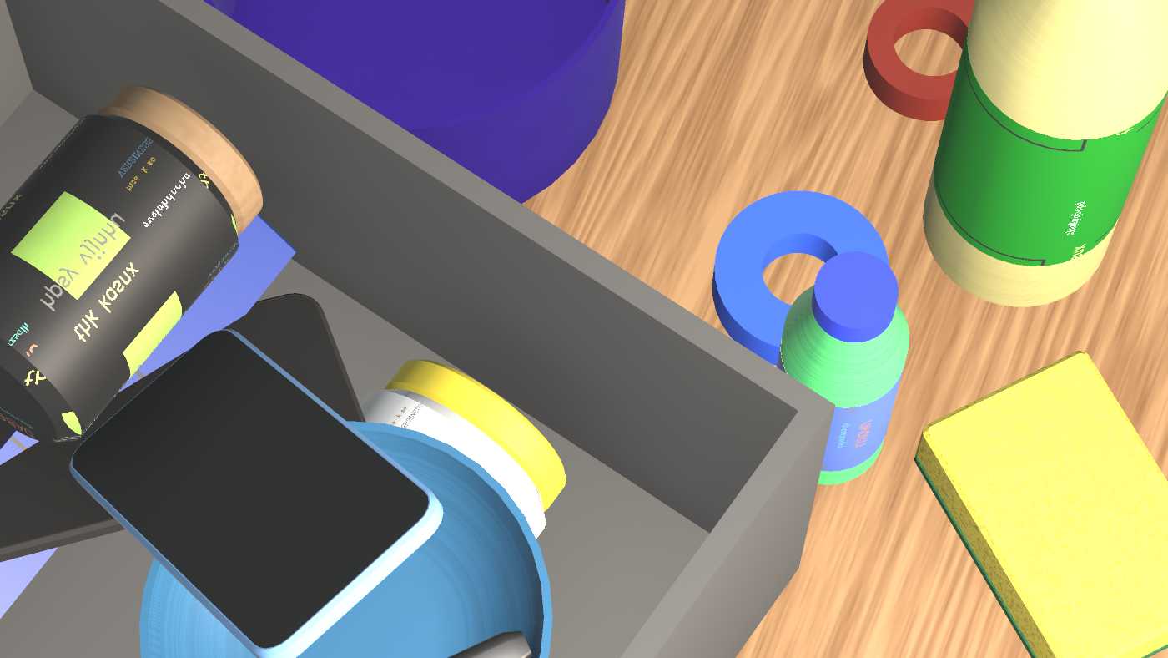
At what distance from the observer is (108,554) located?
4.081 ft

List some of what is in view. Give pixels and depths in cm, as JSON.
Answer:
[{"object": "bottle", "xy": [849, 356], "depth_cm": 116.0}]

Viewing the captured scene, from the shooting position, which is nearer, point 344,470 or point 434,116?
point 344,470

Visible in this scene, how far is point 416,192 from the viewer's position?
114.6 centimetres

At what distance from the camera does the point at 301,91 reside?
1136 millimetres

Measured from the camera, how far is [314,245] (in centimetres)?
126.4

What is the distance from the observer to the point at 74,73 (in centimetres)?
127.3

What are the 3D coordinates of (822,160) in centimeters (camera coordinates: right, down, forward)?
(9.7, -6.9, 131.7)

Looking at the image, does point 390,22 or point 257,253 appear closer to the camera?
point 257,253

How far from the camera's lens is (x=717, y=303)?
4.204 feet

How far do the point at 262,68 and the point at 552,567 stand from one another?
234 millimetres

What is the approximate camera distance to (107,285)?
3.625 ft

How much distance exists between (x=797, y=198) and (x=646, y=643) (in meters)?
0.29

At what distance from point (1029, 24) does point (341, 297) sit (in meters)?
0.32

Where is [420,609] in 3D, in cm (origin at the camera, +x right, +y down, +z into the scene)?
(-5.8, 9.9, 114.0)

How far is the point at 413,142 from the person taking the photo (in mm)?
1129

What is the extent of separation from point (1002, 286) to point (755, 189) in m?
0.11

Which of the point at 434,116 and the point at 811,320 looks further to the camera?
the point at 434,116
